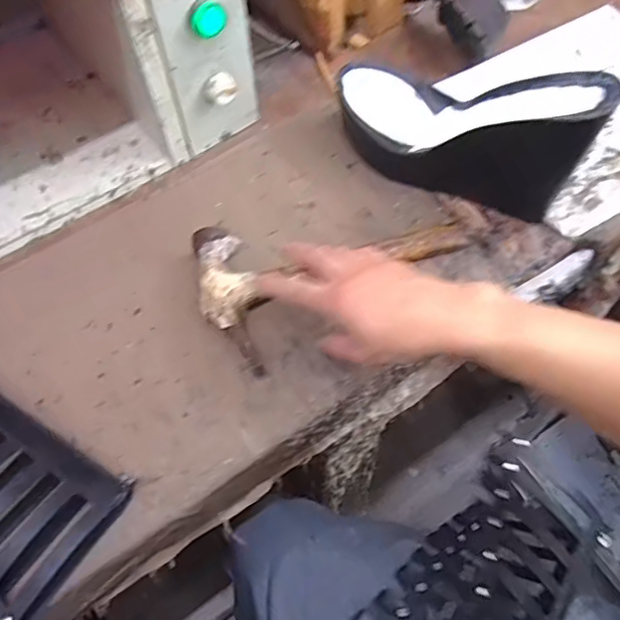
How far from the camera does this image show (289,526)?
0.519 meters

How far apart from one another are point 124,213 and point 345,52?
315mm

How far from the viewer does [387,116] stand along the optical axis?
0.547m

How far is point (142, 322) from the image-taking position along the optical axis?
0.493 m

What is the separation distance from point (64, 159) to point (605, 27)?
628 mm

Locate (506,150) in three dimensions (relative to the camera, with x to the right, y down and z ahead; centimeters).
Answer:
(21.6, -17.5, 62.7)

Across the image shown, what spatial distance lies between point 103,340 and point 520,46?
1.969ft

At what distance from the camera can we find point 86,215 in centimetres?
55.3

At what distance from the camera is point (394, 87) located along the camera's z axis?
56.0 centimetres

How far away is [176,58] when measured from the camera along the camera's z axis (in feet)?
1.627

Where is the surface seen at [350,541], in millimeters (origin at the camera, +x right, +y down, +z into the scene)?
(36, 206, 508)

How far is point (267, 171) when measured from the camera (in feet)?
1.875

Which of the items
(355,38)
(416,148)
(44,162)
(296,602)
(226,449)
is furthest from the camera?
(355,38)

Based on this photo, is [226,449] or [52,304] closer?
[226,449]

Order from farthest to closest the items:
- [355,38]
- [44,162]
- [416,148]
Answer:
[355,38], [44,162], [416,148]

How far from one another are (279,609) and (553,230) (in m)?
0.411

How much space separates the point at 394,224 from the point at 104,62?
36.8 centimetres

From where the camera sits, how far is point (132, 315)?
498mm

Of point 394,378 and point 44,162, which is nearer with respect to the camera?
point 394,378

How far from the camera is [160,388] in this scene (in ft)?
1.517

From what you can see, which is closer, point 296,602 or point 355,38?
point 296,602

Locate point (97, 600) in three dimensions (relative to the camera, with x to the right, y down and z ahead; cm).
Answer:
(-16.0, 21.9, 42.9)

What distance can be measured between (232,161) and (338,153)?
0.352 feet
